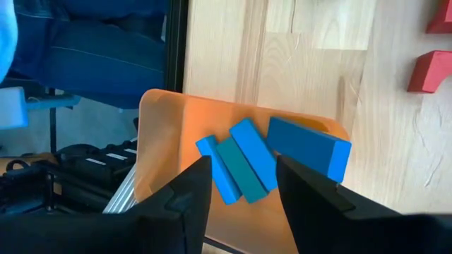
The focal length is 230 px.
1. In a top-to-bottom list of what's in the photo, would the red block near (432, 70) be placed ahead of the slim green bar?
yes
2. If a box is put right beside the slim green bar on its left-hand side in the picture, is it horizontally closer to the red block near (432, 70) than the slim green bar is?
no
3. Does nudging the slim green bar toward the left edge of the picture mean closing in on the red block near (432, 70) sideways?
no
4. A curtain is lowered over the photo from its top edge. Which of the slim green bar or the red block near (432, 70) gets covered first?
the red block
